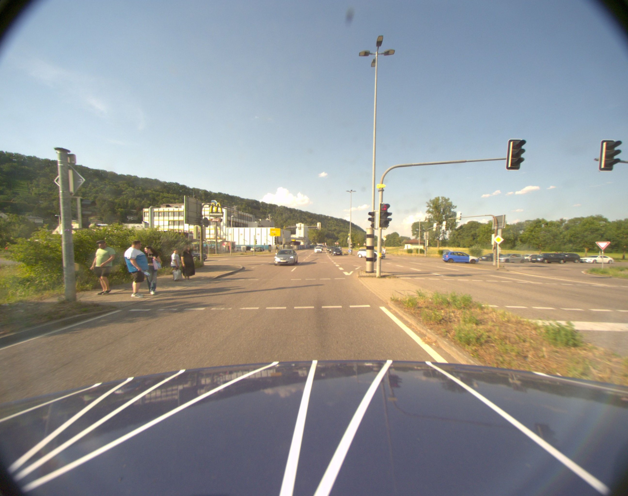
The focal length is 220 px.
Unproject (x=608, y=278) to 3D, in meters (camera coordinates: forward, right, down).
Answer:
(15.33, 20.42, 1.94)

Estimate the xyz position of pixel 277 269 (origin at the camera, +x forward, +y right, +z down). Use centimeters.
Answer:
(1674, -286, 146)

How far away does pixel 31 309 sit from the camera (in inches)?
227

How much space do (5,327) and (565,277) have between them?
2528cm

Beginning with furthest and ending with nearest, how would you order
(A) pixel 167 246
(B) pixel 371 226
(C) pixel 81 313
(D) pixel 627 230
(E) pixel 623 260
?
(D) pixel 627 230 → (E) pixel 623 260 → (A) pixel 167 246 → (B) pixel 371 226 → (C) pixel 81 313

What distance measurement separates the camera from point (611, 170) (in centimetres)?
979

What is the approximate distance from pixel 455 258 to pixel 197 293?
1129 inches

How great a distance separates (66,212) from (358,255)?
30.2 m

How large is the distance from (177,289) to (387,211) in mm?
9568

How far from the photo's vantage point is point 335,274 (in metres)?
13.5

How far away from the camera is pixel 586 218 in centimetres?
4982

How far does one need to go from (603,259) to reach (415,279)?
5224cm

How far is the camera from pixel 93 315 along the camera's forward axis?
17.7ft

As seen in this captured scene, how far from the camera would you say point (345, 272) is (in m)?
14.0

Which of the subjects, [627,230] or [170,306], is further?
[627,230]

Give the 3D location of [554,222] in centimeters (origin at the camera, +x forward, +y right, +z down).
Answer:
(4672, 5080, -592)

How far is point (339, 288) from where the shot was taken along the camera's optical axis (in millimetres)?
8947

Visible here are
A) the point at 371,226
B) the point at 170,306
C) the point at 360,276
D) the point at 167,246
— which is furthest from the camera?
the point at 167,246

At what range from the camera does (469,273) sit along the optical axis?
1541 centimetres

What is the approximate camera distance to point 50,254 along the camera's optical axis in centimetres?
784

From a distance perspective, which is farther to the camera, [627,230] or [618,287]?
[627,230]

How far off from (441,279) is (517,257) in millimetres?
31778

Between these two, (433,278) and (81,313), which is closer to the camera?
(81,313)
